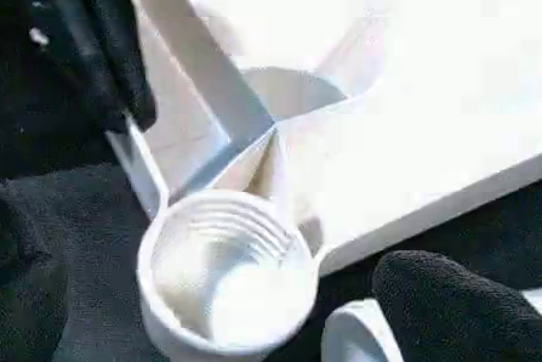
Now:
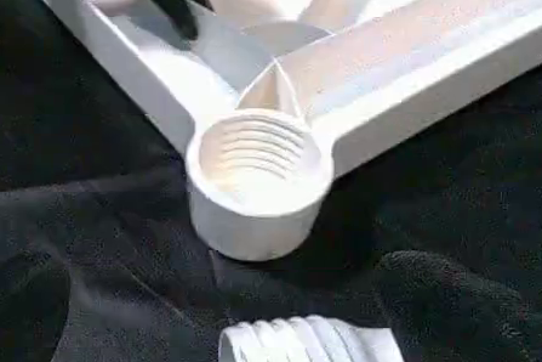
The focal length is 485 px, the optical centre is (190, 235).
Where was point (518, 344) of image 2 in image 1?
on the gripper
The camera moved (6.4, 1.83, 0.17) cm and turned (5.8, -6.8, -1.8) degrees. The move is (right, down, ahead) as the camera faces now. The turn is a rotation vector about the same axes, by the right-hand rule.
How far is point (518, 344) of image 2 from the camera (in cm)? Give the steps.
Same point in image 1: it moves with the camera, so can't triangulate
Estimated depth ≈ 6.5 cm
